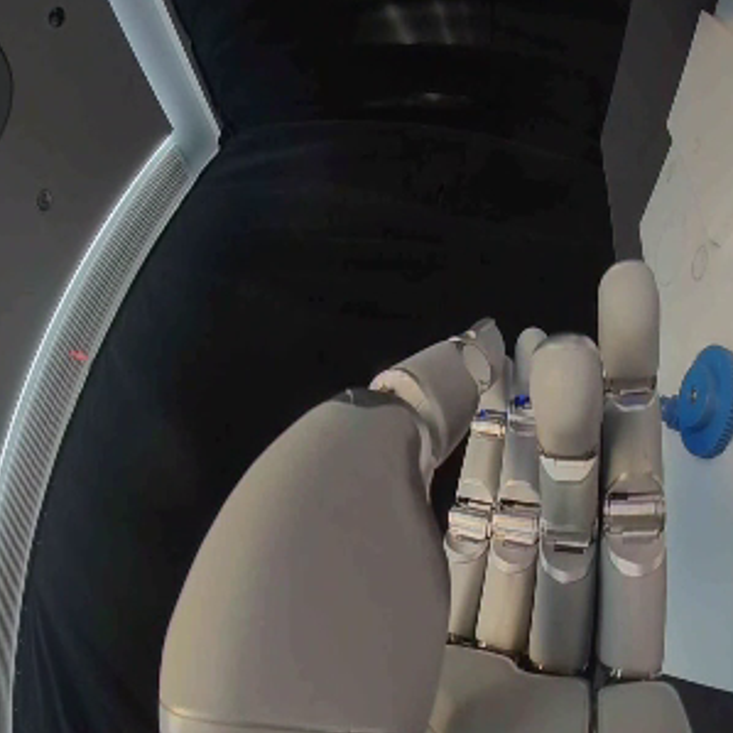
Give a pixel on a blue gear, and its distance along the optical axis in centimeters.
(707, 393), 13 centimetres
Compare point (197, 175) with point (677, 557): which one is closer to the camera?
point (677, 557)
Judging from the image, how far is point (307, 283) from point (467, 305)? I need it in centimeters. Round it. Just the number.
40
